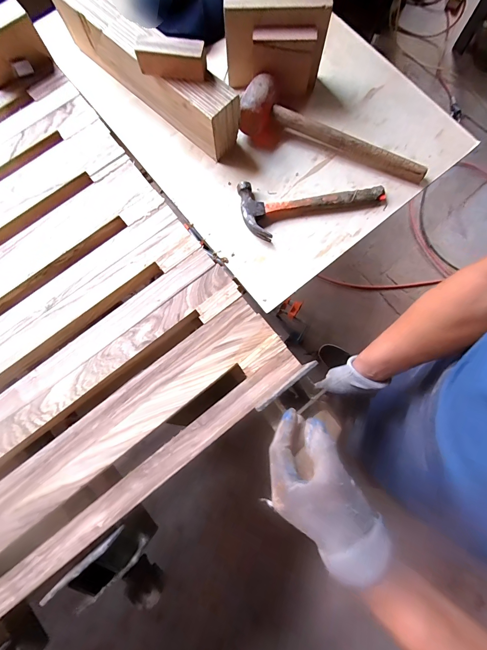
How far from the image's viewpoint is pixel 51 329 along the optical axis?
49.9cm

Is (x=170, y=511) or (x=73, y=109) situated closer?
(x=73, y=109)

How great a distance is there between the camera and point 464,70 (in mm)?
1541

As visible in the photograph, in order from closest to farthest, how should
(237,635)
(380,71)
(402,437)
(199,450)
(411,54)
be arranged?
(199,450)
(402,437)
(380,71)
(237,635)
(411,54)

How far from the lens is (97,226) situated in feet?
1.729

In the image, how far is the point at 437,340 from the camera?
0.414 m

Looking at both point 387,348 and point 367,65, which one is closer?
point 387,348

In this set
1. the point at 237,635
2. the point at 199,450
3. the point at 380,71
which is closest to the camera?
the point at 199,450

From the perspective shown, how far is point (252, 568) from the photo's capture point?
1220 millimetres

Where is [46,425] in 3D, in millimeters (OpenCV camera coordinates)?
(-314, 159, 471)

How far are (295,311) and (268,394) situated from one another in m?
0.796

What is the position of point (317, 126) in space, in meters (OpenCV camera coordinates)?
(0.150, -0.404, 0.600)

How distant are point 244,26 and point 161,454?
0.748 m

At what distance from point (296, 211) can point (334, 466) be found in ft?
1.547

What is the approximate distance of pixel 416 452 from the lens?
0.555m

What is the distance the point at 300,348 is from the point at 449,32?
1.988m

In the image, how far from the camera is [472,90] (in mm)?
1519

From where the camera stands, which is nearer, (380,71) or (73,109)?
(73,109)

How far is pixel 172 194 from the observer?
61.7cm

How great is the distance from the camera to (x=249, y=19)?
0.516m

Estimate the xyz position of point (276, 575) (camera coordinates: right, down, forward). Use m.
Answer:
(0.135, 1.042, 1.228)

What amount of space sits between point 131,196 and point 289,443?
1.595 ft

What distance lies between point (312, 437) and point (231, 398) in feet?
0.563
